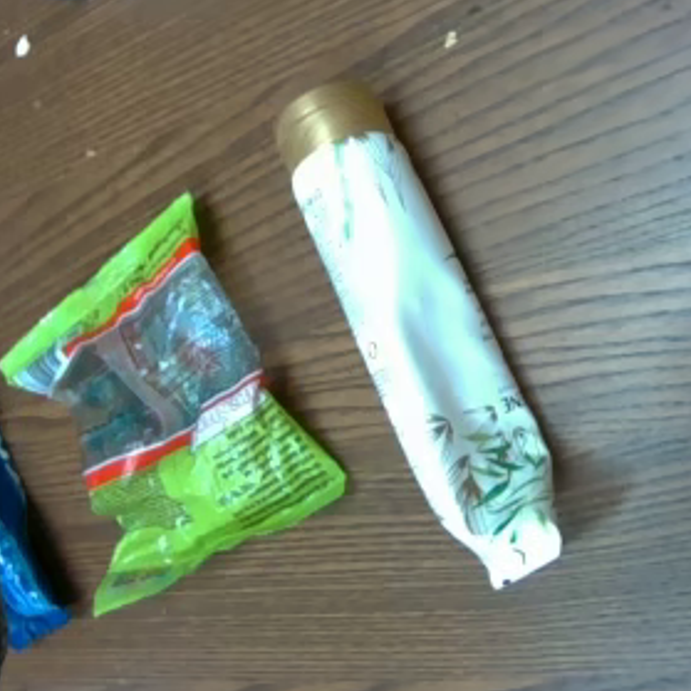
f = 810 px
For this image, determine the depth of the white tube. Maybe 30.0 centimetres.
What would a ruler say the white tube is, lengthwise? 20.0 centimetres end to end.
